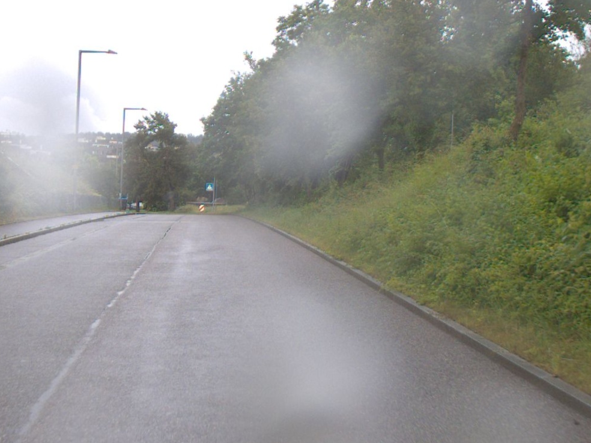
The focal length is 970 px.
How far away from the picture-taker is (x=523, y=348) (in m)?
8.71

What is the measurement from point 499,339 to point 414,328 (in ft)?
4.89

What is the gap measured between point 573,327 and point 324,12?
56044 millimetres

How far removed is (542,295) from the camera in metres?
9.85

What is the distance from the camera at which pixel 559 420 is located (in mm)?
6595

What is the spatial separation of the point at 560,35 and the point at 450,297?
1129 centimetres

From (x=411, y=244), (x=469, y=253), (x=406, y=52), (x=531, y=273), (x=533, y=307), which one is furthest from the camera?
(x=406, y=52)

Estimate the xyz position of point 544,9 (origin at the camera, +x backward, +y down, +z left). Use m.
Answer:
(-22.16, -4.56, -5.60)

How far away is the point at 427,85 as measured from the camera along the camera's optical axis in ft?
104

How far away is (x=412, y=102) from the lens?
3295cm

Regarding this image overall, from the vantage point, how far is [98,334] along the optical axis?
9.55 meters

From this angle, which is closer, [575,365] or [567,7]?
[575,365]

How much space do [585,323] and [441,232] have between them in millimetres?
5278

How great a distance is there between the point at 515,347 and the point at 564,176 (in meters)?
4.94

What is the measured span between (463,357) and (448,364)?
0.28 meters

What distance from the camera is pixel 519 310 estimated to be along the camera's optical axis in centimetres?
1004

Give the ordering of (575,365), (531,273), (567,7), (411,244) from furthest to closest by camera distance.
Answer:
(567,7) → (411,244) → (531,273) → (575,365)

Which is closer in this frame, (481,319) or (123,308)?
(481,319)

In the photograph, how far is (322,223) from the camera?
104ft

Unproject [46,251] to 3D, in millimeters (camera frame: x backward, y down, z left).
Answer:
(-20841, 630, 5419)

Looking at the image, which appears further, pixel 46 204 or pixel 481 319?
pixel 46 204

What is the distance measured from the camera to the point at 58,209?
1818 inches

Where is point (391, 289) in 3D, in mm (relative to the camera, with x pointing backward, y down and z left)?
(-13567, 882, -1311)
